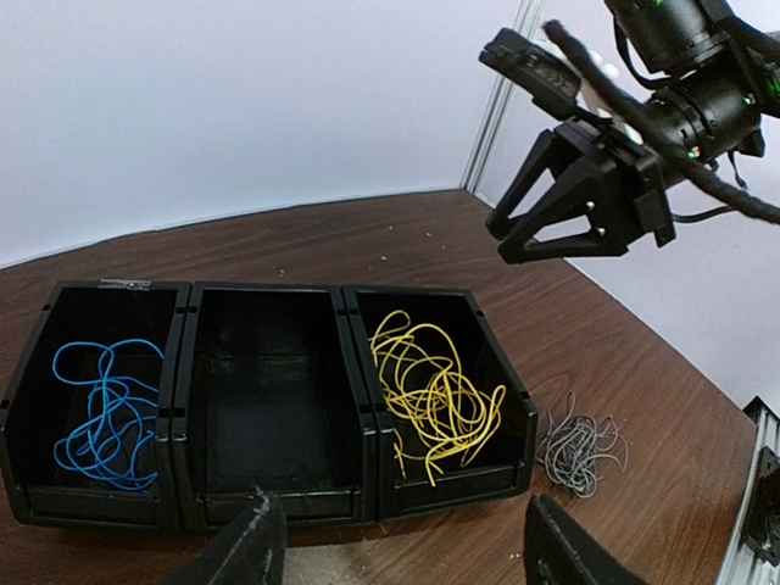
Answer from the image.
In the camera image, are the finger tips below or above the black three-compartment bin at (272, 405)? below
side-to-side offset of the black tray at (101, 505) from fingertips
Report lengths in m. 0.179 metres left
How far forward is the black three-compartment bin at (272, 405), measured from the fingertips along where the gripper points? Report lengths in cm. 19.2 centimetres
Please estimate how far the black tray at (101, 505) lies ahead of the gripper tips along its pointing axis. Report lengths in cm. 5.0 centimetres
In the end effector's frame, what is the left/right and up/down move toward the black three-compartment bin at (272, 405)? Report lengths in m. 0.107 metres left and 0.119 metres down
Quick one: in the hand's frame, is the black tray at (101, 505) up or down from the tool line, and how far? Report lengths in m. 0.095 metres down
